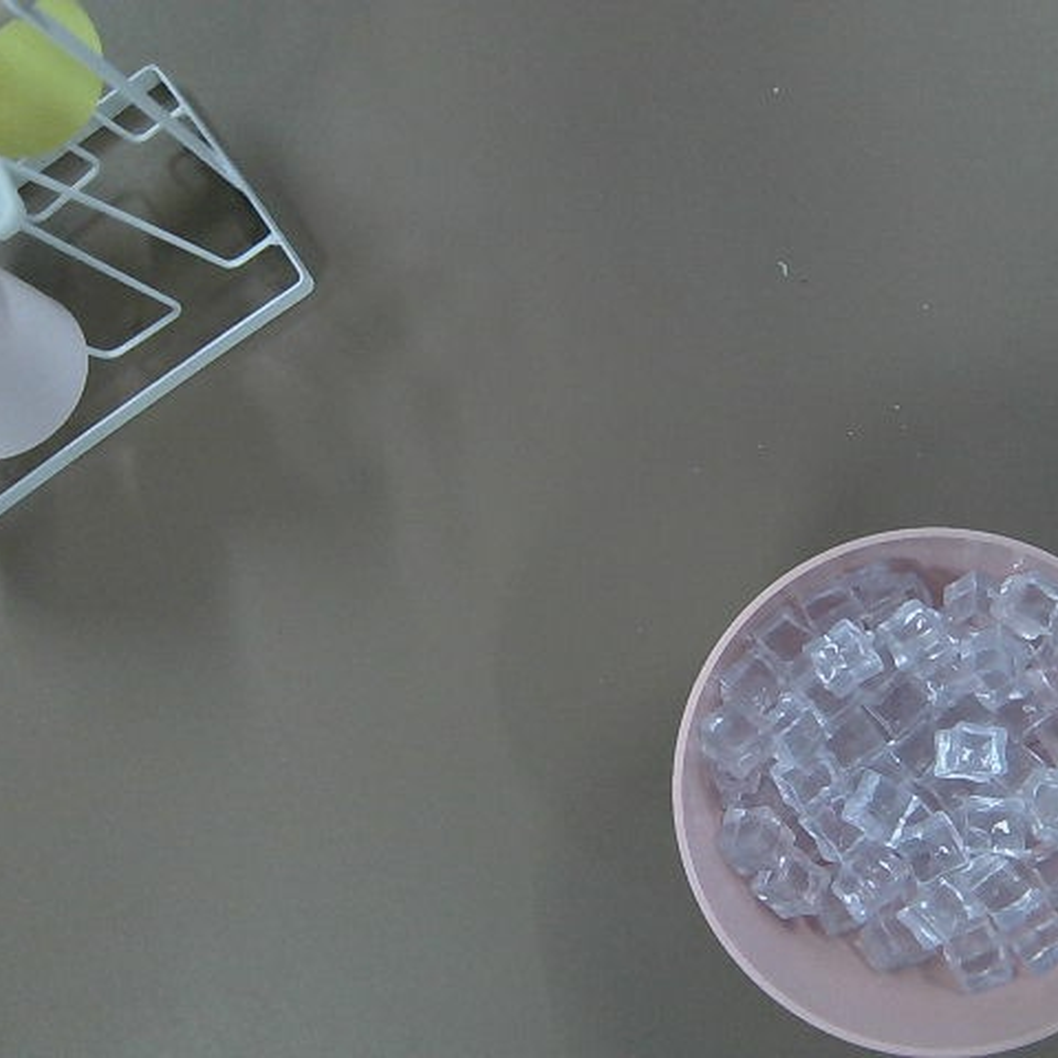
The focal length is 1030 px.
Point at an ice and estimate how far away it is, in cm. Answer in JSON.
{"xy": [968, 748], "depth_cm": 41.8}
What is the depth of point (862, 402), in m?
0.482
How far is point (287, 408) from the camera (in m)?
0.490
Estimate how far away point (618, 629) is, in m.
0.483
